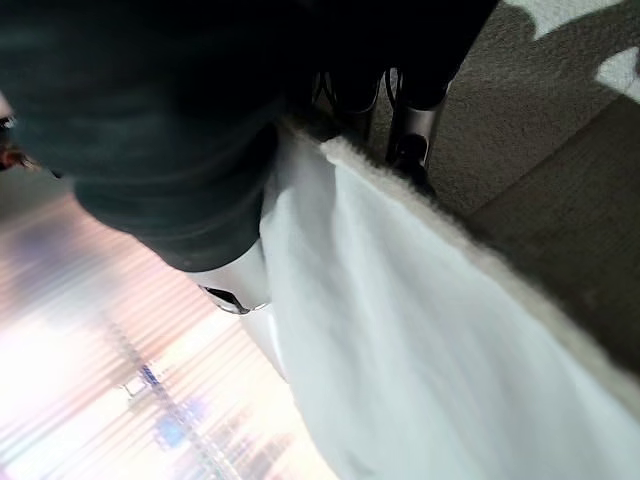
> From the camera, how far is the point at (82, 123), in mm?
65 mm
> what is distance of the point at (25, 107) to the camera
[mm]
63 mm
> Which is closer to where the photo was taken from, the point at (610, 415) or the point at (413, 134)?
the point at (610, 415)
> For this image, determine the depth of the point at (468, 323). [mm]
83 mm
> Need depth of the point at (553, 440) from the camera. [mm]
81 mm
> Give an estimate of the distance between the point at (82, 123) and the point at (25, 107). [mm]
11 mm
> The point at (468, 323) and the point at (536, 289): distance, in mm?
18 mm
